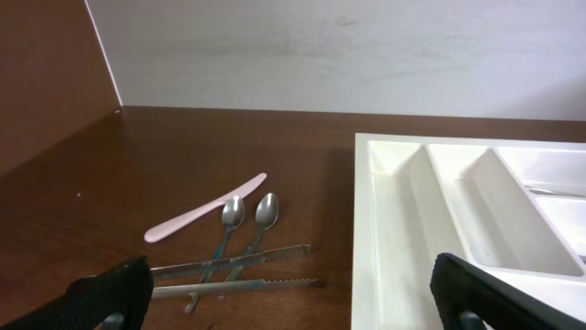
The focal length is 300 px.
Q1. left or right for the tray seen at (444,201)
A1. right

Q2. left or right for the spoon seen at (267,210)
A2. left

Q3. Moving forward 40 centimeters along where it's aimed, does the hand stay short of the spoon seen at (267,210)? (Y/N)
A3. N

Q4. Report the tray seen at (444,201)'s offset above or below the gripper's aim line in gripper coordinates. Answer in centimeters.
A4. 9.4 centimeters down

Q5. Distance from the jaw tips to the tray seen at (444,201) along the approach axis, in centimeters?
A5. about 18.7 centimeters

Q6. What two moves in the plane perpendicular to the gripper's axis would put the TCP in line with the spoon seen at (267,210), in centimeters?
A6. 3.1 centimeters to the left; 12.9 centimeters down

